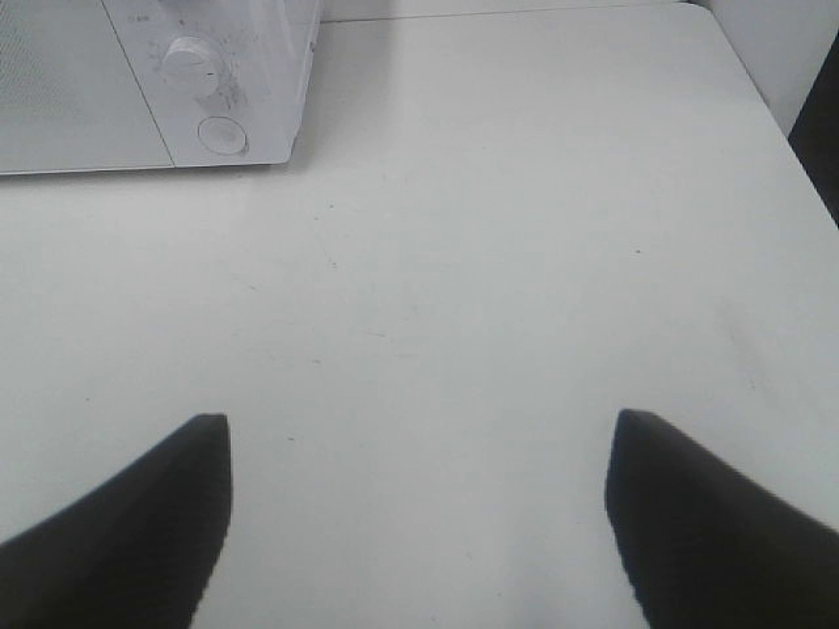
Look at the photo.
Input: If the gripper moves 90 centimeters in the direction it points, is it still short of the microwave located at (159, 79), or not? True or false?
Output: False.
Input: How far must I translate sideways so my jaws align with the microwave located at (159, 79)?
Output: 6.8 inches left.
